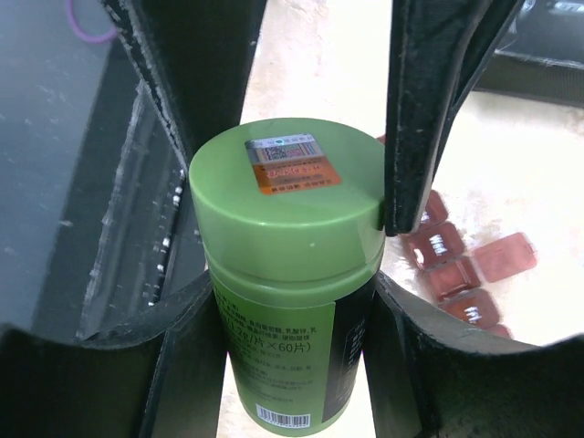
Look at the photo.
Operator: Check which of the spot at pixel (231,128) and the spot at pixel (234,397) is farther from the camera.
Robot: It would be the spot at pixel (234,397).
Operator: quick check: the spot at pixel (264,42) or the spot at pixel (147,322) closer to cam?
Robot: the spot at pixel (147,322)
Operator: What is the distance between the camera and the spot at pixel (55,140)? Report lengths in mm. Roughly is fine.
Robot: I'd say 355 millimetres.
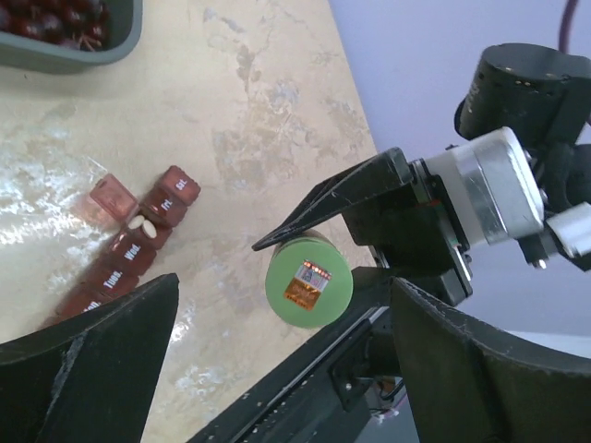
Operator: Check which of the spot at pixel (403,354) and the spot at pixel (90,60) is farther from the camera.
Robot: It would be the spot at pixel (90,60).
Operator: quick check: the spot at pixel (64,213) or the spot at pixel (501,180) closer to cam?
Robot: the spot at pixel (501,180)
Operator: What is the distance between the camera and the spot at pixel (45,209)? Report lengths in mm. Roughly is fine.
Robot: I'd say 296 millimetres.
